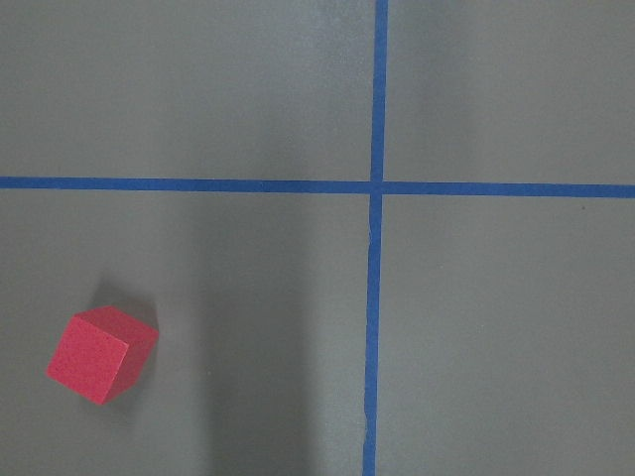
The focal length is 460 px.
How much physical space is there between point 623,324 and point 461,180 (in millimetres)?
168

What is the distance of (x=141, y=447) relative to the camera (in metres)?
0.384

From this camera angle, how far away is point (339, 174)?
371mm

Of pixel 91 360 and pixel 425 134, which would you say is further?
pixel 425 134

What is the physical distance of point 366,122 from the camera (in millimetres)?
369

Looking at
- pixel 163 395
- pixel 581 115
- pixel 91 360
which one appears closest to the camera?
pixel 91 360

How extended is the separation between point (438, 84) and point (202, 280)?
0.814 feet

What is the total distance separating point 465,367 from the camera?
0.365m

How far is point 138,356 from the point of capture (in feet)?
1.187

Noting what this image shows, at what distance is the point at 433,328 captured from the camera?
1.202 feet

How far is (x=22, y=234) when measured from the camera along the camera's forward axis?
39.0 centimetres

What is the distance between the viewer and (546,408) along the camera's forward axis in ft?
1.183

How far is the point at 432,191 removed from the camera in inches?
14.41

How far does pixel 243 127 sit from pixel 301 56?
0.075m

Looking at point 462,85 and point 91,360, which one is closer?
point 91,360

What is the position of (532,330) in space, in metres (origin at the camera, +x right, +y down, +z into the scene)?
(0.169, 0.075, 0.361)

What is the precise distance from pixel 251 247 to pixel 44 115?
0.211m

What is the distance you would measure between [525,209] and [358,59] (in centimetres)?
17.9

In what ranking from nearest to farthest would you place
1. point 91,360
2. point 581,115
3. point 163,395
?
point 91,360 → point 581,115 → point 163,395

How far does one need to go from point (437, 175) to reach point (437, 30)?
116mm

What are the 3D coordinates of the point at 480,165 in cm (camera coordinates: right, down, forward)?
(12.9, -5.7, 36.3)

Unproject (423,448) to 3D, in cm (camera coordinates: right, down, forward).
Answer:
(8.5, 17.1, 36.7)
